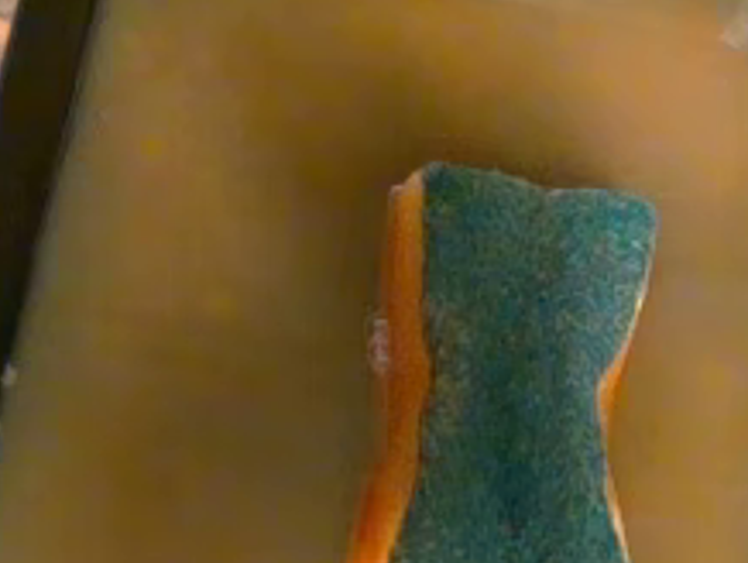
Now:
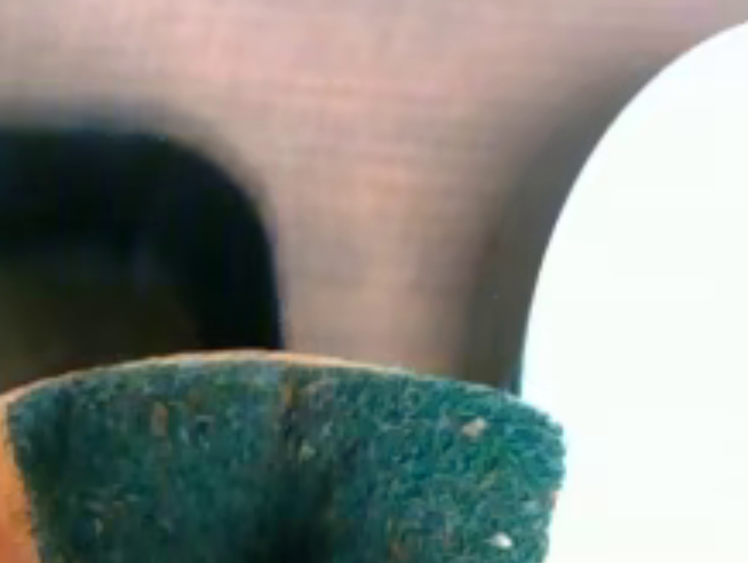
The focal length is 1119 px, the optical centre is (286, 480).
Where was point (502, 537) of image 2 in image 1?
moved
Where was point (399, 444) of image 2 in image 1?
moved
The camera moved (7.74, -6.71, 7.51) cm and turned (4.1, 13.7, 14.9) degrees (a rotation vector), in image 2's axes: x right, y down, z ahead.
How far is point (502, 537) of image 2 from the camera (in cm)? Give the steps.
Match in image 1: it moved, so can't triangulate
Depth ≈ 9.4 cm
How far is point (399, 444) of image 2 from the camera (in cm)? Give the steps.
Match in image 1: it moved, so can't triangulate
Depth ≈ 9.5 cm
